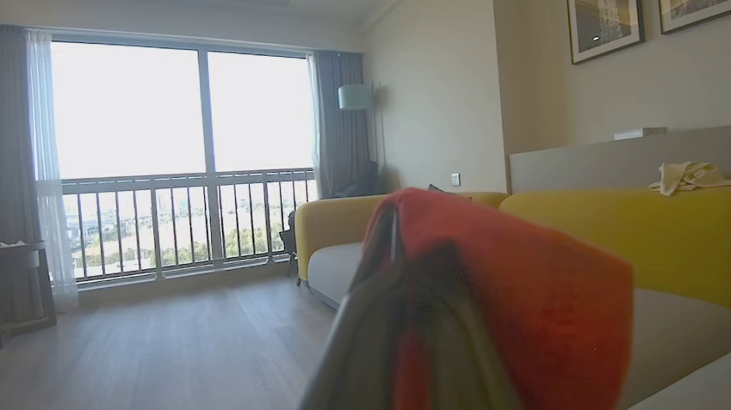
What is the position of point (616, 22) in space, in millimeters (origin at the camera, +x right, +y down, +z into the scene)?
(1200, -877, 1809)

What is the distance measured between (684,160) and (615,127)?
552mm

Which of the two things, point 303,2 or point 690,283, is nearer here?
point 690,283

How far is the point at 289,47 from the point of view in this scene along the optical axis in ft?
11.55

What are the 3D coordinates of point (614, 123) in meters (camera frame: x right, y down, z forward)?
(1.208, -0.393, 1.883)

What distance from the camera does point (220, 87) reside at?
350.3 centimetres

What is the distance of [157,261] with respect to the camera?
334.8 centimetres

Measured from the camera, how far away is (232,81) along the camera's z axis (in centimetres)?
353.1

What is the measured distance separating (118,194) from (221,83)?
1117mm

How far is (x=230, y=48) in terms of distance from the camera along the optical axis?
11.515 ft

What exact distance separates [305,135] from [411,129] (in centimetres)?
105.3

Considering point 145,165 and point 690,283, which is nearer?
point 690,283

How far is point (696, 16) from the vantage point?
4.812 ft

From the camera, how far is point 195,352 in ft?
7.05

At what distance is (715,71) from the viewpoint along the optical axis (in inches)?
56.81

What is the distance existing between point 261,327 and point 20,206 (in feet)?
5.82

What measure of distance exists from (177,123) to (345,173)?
1.35 m

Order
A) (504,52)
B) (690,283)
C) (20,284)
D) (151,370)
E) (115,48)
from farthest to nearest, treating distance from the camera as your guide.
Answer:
(115,48)
(20,284)
(504,52)
(151,370)
(690,283)

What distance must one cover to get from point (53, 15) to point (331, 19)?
1949 millimetres

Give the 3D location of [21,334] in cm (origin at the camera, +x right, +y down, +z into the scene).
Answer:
(-196.4, 74.2, 267.9)

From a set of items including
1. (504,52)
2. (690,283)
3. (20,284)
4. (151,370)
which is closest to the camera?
(690,283)

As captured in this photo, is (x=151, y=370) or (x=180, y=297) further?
(x=180, y=297)

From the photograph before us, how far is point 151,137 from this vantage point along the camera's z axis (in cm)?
333.1
